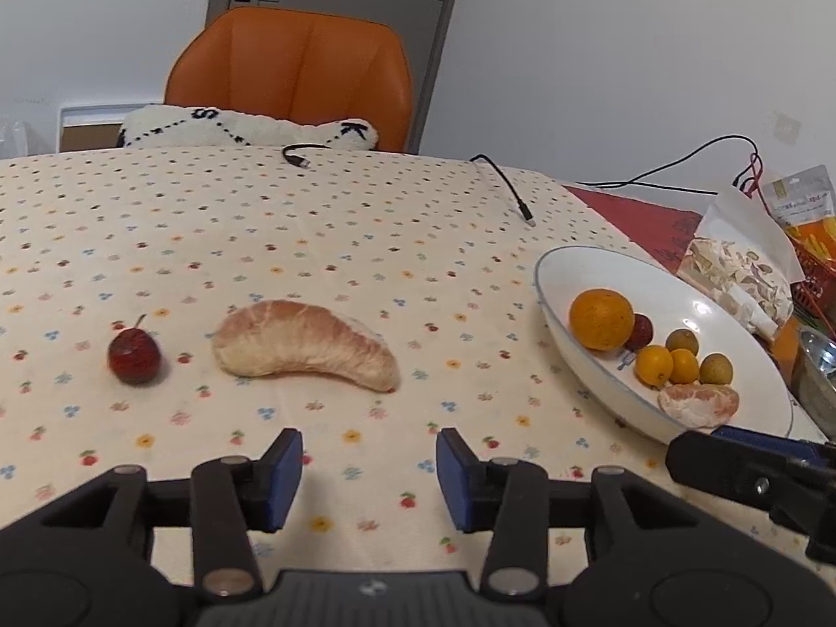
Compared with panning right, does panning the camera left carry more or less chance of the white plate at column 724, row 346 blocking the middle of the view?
Less

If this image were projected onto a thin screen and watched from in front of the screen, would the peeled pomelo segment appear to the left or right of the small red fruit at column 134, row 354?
Right

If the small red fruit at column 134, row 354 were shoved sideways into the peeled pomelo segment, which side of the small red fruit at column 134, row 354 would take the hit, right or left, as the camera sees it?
Right

